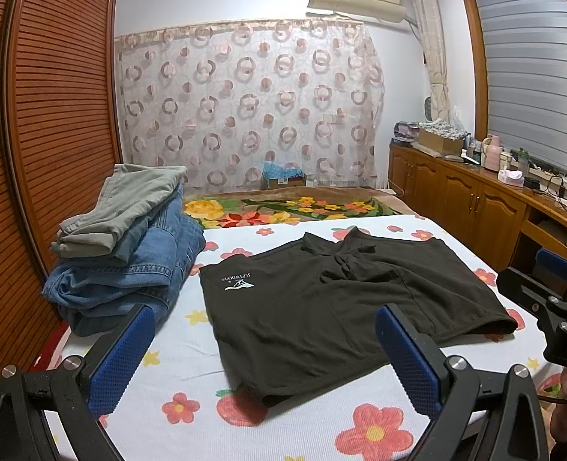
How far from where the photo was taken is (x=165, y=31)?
155.9 cm

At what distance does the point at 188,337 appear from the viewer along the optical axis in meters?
0.274

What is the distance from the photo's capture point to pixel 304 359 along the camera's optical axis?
244 millimetres

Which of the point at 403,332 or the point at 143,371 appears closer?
the point at 403,332

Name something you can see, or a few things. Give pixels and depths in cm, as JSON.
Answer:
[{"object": "small white logo", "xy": [239, 282], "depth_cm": 36.3}]

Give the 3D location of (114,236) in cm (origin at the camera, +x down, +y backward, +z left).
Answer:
(0.6, -24.2, 18.1)

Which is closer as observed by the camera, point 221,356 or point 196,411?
point 196,411

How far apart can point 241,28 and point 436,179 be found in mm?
1884

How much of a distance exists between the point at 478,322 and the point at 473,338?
0.071 feet

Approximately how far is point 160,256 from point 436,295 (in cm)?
36.3

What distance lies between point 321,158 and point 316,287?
1965mm

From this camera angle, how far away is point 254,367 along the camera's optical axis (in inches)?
9.09

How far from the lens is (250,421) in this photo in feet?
0.611

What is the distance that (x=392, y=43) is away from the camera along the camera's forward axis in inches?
70.80

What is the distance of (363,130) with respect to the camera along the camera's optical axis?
82.60 inches

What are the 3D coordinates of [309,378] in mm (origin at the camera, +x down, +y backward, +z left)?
(141, -223, -27)

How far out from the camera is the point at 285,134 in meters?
2.063

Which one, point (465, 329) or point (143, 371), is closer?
point (143, 371)
